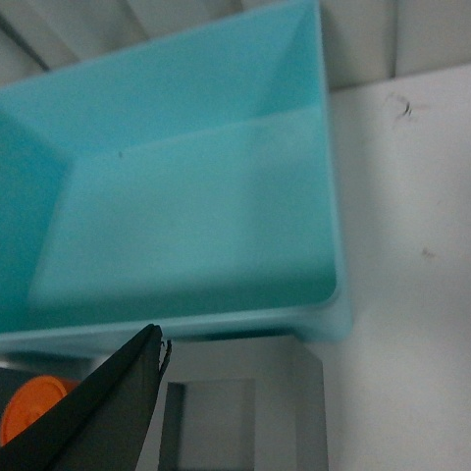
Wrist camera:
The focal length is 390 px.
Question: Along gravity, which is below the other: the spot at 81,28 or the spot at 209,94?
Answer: spot at 209,94

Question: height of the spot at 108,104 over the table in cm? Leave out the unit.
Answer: 5.6

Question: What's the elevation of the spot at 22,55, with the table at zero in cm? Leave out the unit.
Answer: 10.8

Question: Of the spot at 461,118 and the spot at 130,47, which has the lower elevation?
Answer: spot at 461,118

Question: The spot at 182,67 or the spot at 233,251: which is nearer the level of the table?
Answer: spot at 233,251

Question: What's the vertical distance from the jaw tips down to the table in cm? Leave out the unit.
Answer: 17.6

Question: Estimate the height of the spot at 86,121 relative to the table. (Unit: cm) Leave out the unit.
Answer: 4.4

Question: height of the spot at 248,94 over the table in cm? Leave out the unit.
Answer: 3.2

